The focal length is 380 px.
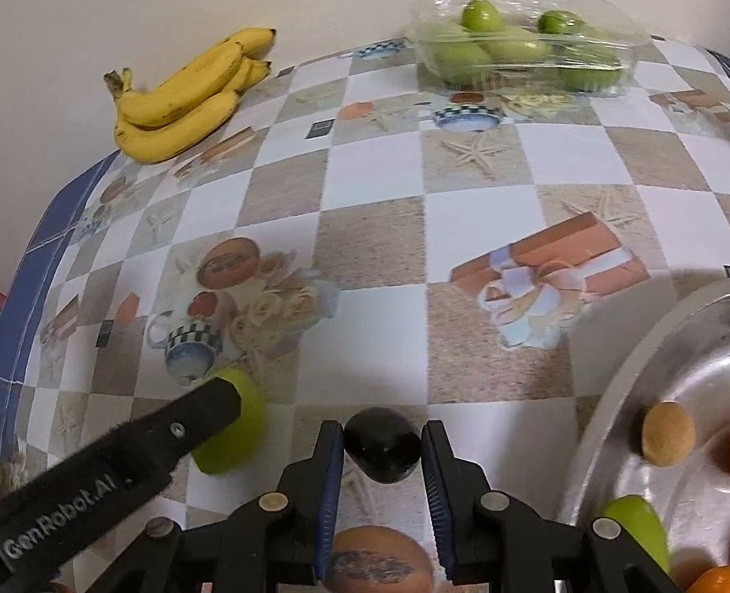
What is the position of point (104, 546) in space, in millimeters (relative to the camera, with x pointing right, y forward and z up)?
(-187, 170, -167)

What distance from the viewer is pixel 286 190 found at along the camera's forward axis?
0.26m

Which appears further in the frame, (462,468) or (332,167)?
(332,167)

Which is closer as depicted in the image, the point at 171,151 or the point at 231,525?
the point at 231,525

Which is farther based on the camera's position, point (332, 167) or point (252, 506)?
point (332, 167)

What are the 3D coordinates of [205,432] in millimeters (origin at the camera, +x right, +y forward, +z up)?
(-59, 121, -48)

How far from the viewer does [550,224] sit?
183 millimetres

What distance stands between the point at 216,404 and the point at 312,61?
0.40m

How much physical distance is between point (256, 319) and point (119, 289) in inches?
6.55

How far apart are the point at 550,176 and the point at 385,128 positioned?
0.12m

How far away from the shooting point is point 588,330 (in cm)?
15.2

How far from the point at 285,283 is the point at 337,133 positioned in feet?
0.44

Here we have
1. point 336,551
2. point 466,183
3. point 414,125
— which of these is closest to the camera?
point 336,551

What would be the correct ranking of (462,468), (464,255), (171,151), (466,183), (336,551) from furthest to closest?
(171,151), (466,183), (464,255), (336,551), (462,468)

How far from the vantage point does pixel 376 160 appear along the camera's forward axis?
0.24 m

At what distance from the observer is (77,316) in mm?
291

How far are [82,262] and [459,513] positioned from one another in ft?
1.45

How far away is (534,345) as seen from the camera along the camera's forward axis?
15.7 cm

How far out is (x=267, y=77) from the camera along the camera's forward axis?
39.0cm

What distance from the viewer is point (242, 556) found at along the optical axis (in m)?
0.06

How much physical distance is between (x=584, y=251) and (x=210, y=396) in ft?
0.62

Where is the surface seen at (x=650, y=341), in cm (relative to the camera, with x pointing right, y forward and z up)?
(10.9, 11.2, -1.4)

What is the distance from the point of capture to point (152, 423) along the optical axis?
104 millimetres
